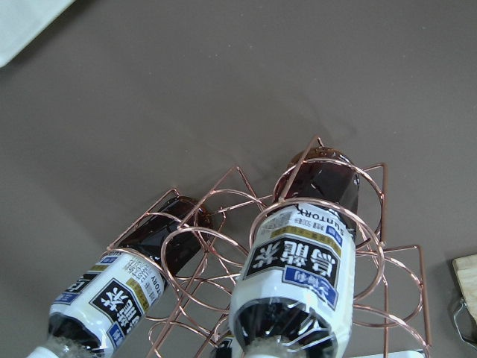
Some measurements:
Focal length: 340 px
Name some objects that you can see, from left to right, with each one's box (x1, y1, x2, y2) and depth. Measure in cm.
- white flat object: [0, 0, 75, 67]; 30.5 cm
- oolong tea bottle: [28, 196, 200, 358]; 24.5 cm
- oolong tea bottle: [229, 147, 359, 358]; 15.9 cm

